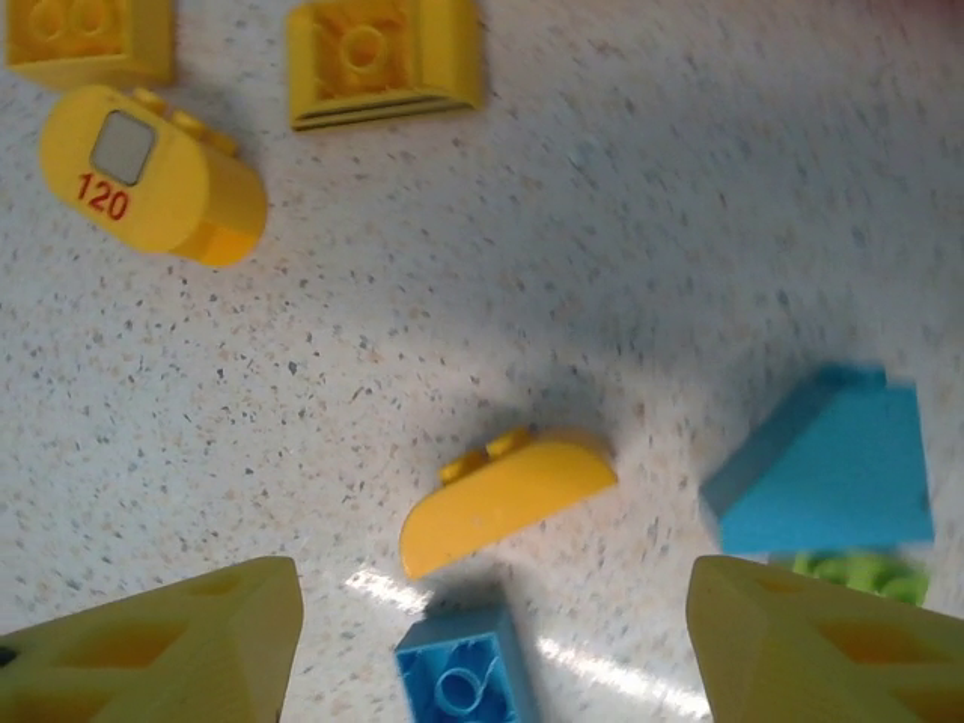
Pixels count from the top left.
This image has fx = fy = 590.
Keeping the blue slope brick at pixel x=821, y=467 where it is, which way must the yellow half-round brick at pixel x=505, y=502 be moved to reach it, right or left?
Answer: Right
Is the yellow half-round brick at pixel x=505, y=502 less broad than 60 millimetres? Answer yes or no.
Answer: Yes
